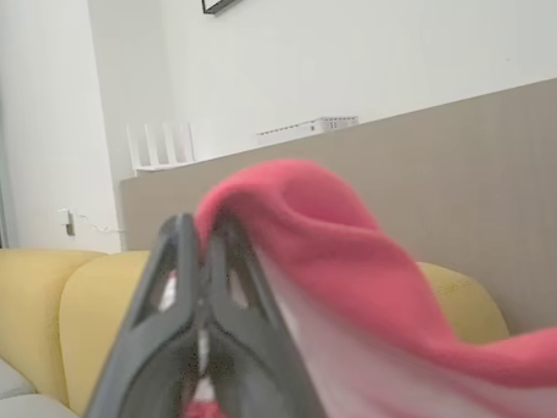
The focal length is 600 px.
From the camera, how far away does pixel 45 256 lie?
1925 mm

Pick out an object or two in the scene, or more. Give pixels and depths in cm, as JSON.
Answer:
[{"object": "wooden partition", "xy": [514, 179], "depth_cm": 83.2}]

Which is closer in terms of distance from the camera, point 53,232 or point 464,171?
point 464,171

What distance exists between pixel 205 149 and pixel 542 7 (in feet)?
3.800

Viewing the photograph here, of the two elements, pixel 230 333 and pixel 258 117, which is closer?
pixel 230 333

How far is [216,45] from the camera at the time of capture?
1.843m

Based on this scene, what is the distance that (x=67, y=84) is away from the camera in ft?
7.128

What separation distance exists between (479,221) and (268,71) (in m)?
0.913

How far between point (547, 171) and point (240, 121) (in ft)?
3.641

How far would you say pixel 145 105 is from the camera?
2026 mm

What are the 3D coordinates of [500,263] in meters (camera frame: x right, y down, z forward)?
(0.302, 0.074, 0.870)

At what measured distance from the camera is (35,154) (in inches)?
103.78

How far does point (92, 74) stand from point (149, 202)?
22.12 inches

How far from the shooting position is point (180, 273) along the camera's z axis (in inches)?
3.37

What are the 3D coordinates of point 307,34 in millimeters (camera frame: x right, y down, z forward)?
(72, -441, 1507)

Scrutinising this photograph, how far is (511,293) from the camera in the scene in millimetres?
866

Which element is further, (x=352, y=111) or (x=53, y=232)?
(x=53, y=232)

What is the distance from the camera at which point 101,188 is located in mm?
2027
